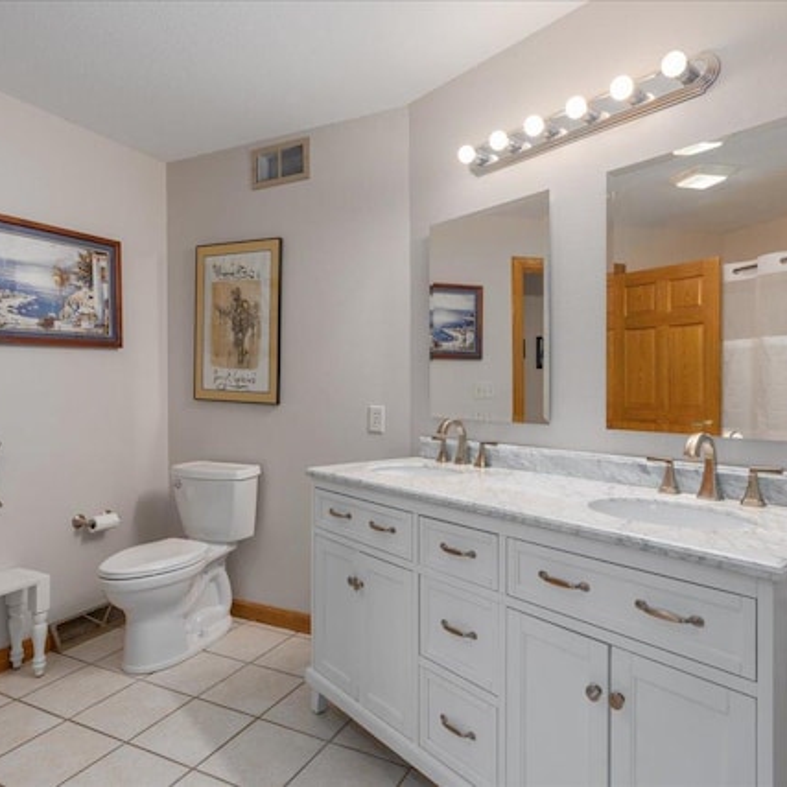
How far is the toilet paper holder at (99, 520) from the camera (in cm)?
267.3
